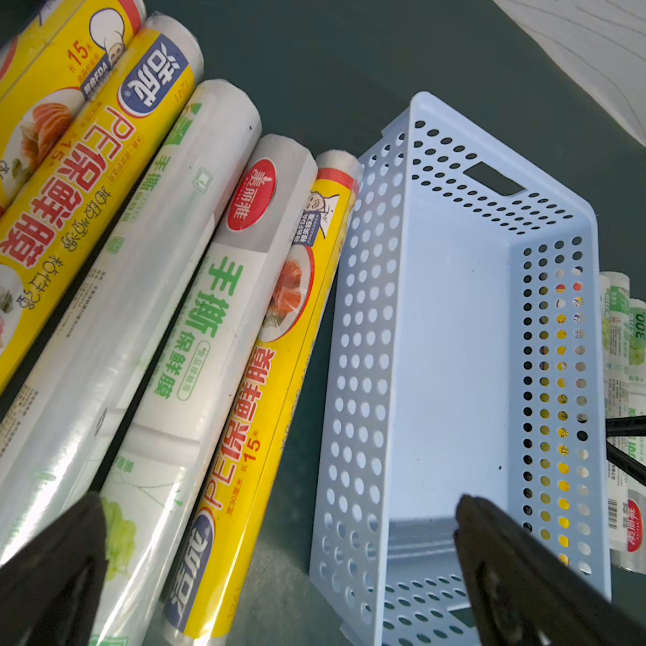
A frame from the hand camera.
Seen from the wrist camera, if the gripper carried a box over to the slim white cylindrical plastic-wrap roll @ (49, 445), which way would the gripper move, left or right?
Left

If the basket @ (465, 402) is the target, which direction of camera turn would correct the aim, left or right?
Right

